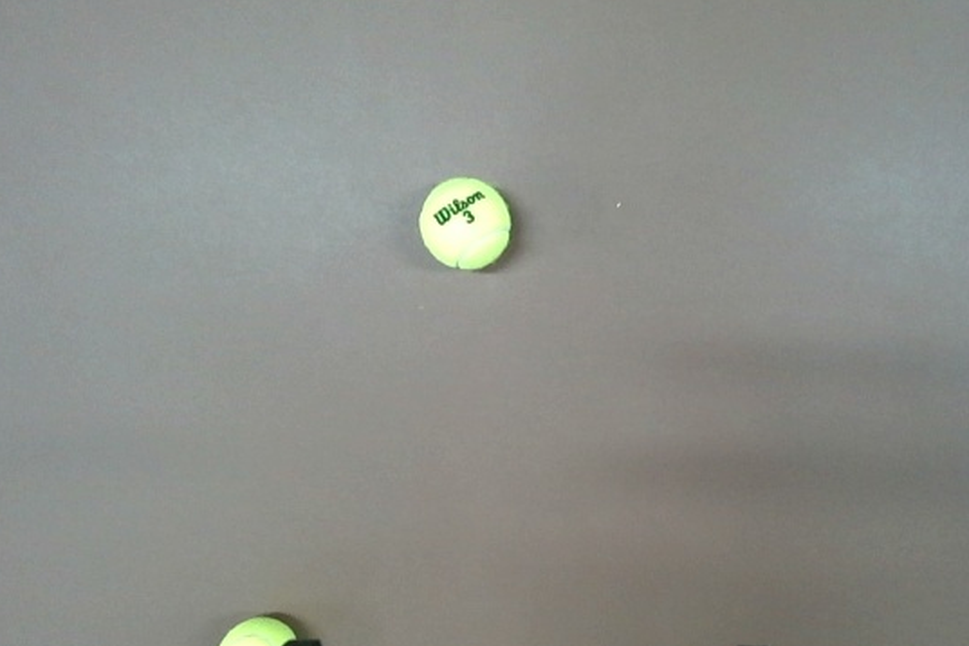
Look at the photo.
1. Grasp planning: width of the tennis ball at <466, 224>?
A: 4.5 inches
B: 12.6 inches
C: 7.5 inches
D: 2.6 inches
D
